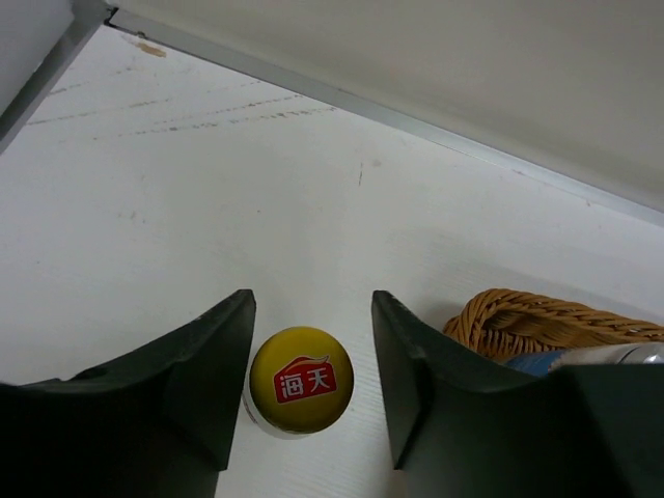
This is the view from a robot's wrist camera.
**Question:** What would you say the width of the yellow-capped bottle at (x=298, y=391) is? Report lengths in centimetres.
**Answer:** Close to 3.3 cm.

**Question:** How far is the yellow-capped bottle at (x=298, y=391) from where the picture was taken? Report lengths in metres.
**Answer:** Roughly 0.124 m from the viewpoint.

